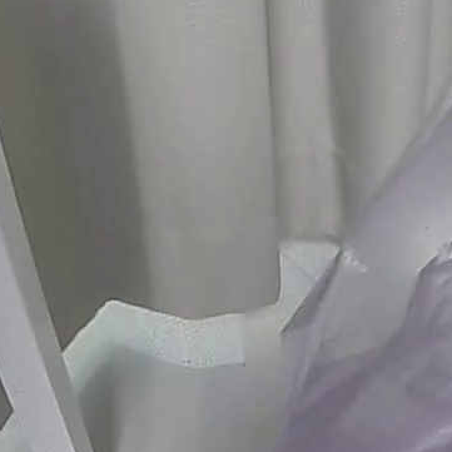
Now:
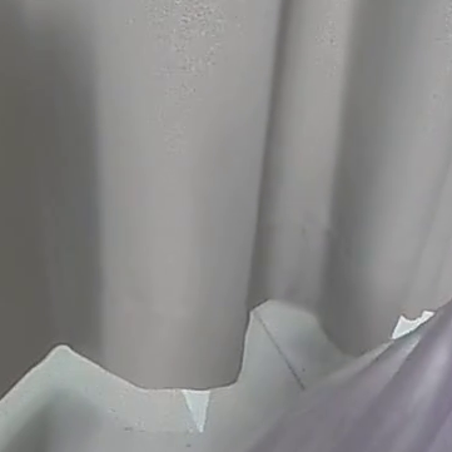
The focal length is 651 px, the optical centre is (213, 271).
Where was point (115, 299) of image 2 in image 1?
[159, 231]
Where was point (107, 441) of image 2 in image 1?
[166, 377]
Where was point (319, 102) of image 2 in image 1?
[304, 33]
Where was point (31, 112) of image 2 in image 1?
[61, 68]
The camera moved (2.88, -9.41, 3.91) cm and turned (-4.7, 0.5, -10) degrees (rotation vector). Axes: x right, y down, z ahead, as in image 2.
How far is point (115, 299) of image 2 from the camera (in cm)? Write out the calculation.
Match in image 1: (159, 231)
Lens distortion: small
Corrected for the turn = (159, 231) rotated by (4.7, -0.5, 10) degrees = (165, 168)
Shift in y = 168 - 299 = -131 px
Pixels from centre = 168 - 271 = -103 px
Depth = (focal length × move down - pixels from centre × move ahead) / shift = (651 × (-9.41) - (-103) × 3.91) / (-131) = (-6125.91 - (-402.73)) / (-131) = -5723.18 / (-131) = 43.7 cm
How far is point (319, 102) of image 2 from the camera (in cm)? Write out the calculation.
Match in image 1: (304, 33)
Lens distortion: too large to triangulate
Estimated depth ≈ 43.2 cm
